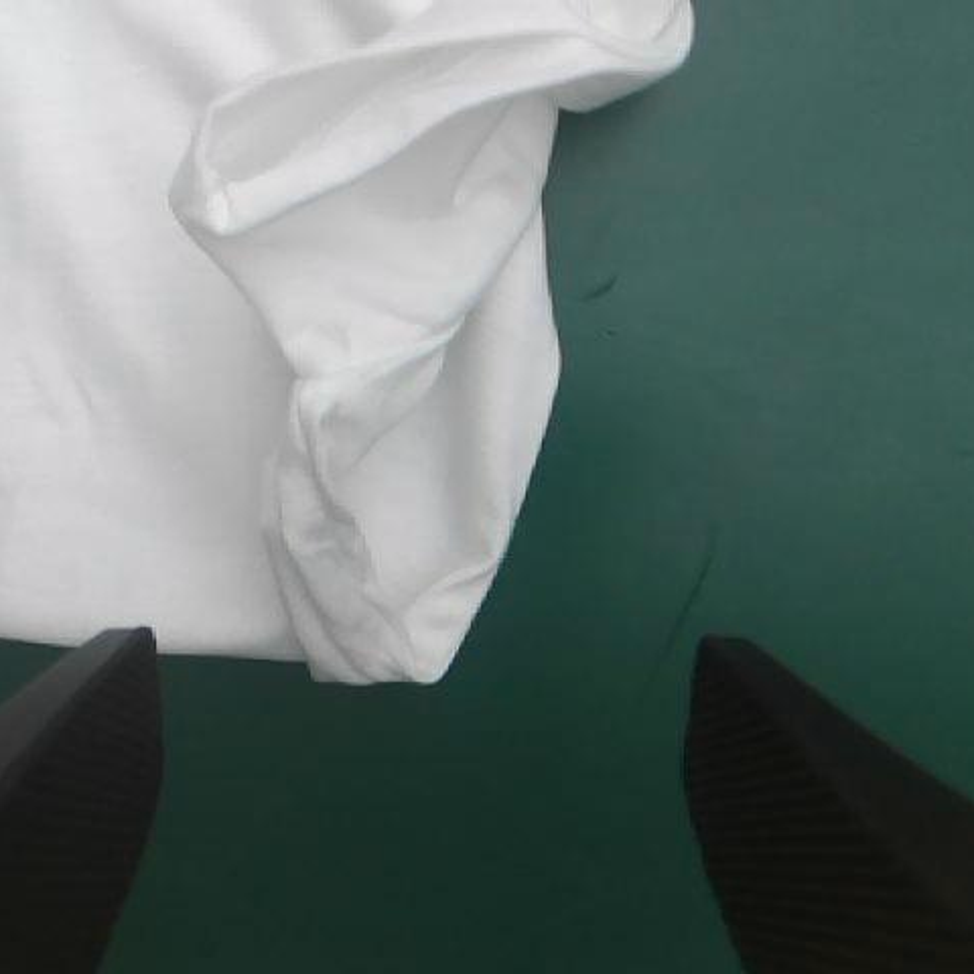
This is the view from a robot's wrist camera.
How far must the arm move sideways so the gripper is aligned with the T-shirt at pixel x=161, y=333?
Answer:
Left by 5.9 centimetres
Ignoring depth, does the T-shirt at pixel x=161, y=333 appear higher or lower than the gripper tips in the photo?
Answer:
Higher
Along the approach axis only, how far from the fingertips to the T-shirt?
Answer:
Approximately 11.6 centimetres
